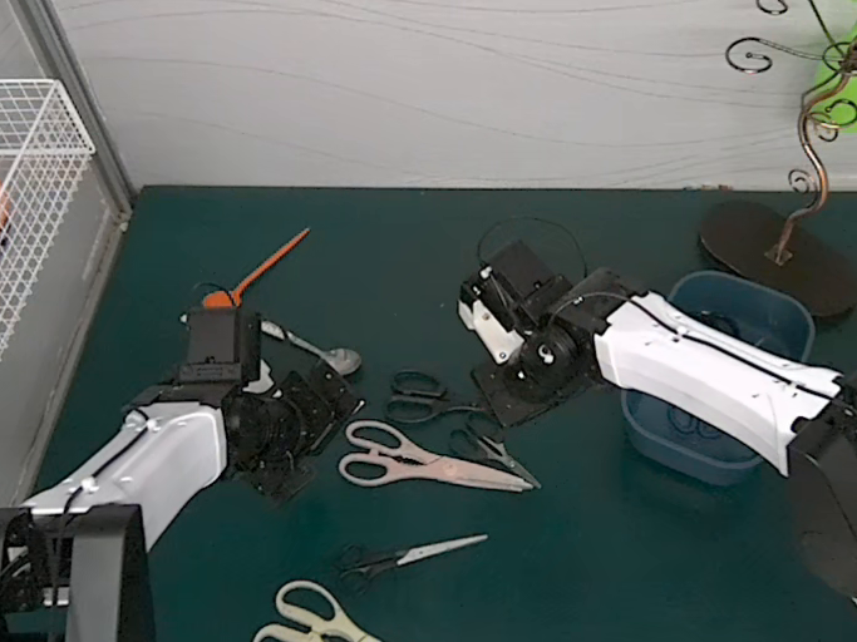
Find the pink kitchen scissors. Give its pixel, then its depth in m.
(378, 454), 0.984 m
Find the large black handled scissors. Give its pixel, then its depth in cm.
(427, 399), 102.9 cm
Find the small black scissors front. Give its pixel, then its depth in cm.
(359, 567), 90.5 cm
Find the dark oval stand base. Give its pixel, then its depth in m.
(816, 272), 1.128 m
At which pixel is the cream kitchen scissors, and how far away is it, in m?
(319, 630), 0.863 m
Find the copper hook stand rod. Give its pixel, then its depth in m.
(851, 64), 0.916 m
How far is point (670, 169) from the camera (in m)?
1.245
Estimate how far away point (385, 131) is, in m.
1.178
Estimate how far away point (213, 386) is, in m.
0.701
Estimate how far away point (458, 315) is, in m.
0.925
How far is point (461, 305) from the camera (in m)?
0.919
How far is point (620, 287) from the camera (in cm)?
72.0
